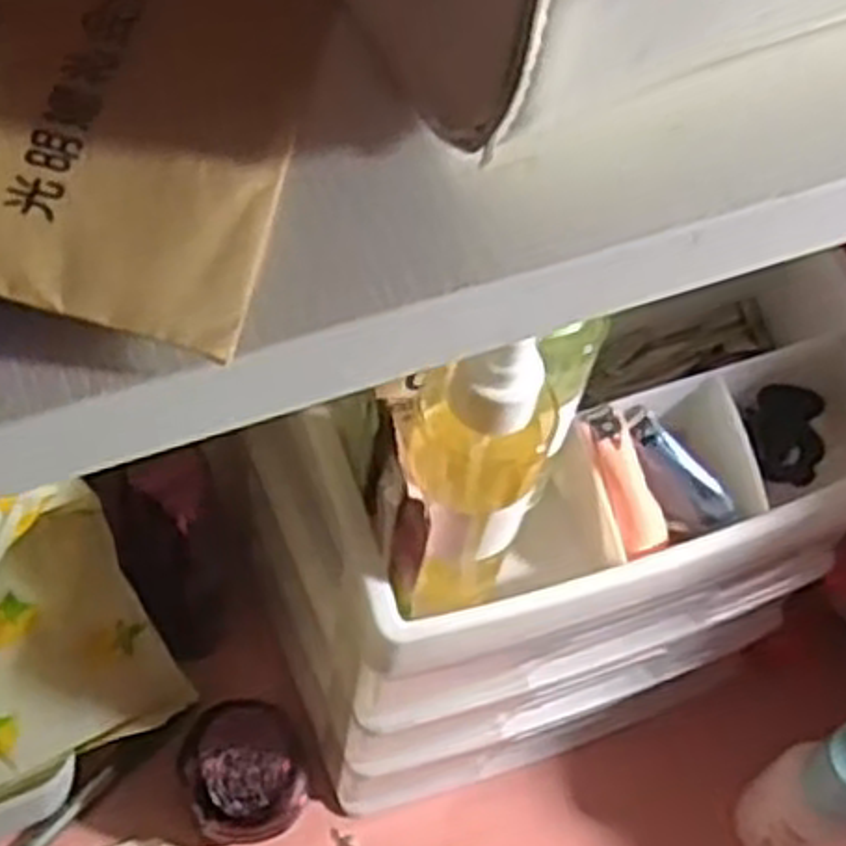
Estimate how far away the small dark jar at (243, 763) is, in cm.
59.8
